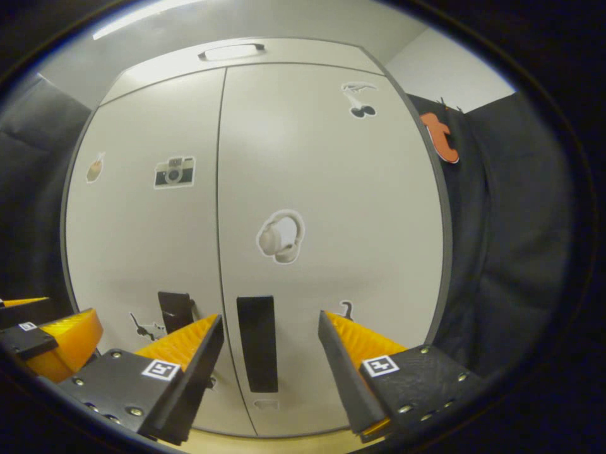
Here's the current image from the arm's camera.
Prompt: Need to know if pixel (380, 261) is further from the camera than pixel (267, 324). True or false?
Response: true

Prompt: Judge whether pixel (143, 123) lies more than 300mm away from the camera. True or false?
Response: false

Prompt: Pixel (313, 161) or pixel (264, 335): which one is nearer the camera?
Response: Pixel (264, 335), I think.

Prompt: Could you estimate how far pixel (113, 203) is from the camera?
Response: I'd estimate 151mm.

